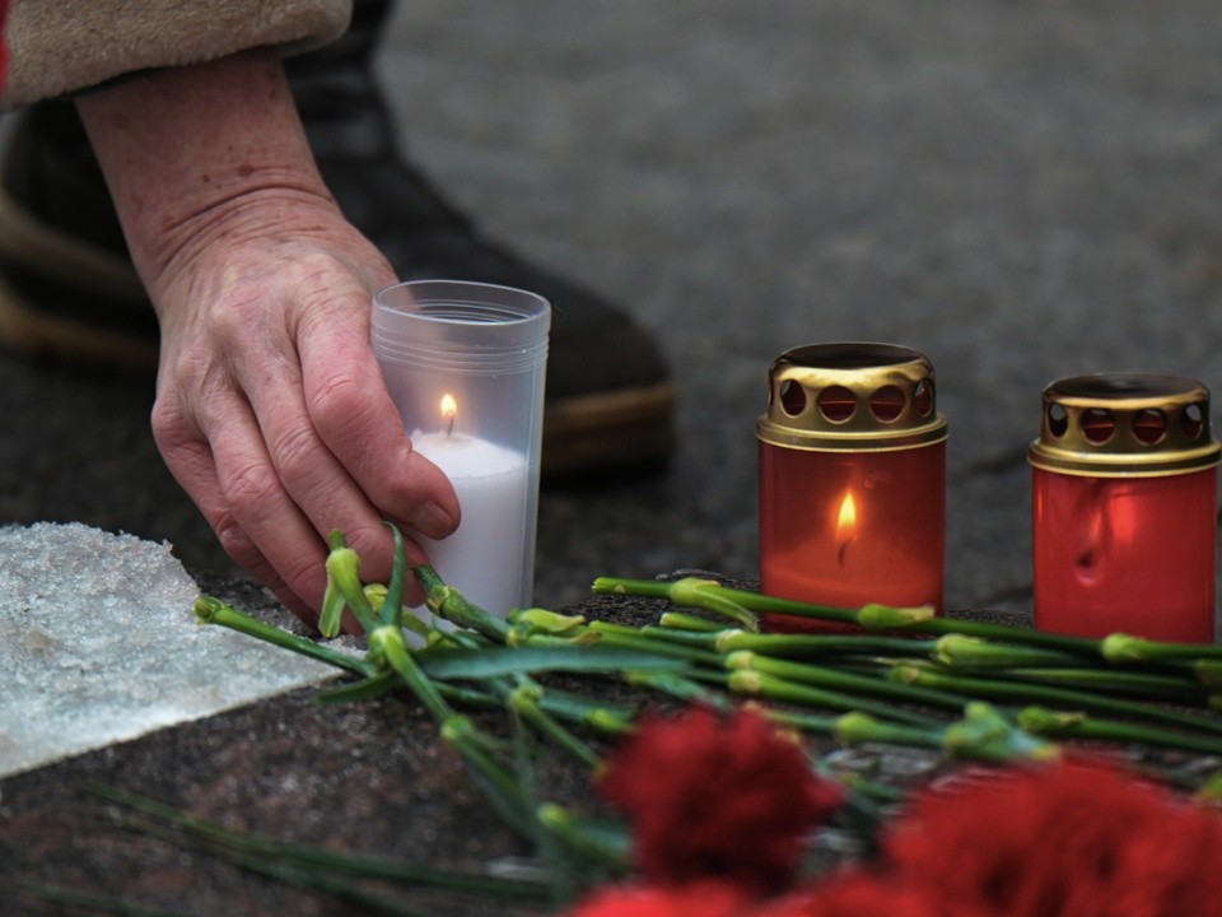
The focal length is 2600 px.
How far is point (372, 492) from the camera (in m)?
0.93
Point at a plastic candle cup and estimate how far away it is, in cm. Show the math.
Pixel: (472, 420)
Endpoints: (449, 280), (505, 611)
Span in pixels = sqrt((505 - 449)^2 + (611 - 280)^2) = 336 px
Actual span: about 12.4 cm
Distance = focal length * actual span / span in pixels = 2600 * 12.4 / 336 = 96.0 cm
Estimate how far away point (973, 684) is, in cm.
83.0
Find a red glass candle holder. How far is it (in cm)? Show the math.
Pixel: (853, 479)
Endpoints: (850, 344), (853, 606)
Span in pixels = sqrt((853 - 850)^2 + (606 - 344)^2) = 262 px
Actual span: about 9.1 cm
Distance = focal length * actual span / span in pixels = 2600 * 9.1 / 262 = 90.3 cm
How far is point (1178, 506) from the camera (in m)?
0.87
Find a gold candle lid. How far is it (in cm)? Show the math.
Pixel: (850, 399)
Endpoints: (768, 399), (933, 399)
Span in pixels = 933 - 768 = 165 px
Actual span: about 5.7 cm
Distance = focal length * actual span / span in pixels = 2600 * 5.7 / 165 = 89.8 cm
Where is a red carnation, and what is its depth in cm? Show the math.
Pixel: (717, 799)
Endpoints: (605, 773), (824, 819)
Span in pixels = sqrt((824 - 605)^2 + (819 - 773)^2) = 224 px
Actual span: about 5.7 cm
Distance = focal length * actual span / span in pixels = 2600 * 5.7 / 224 = 66.2 cm
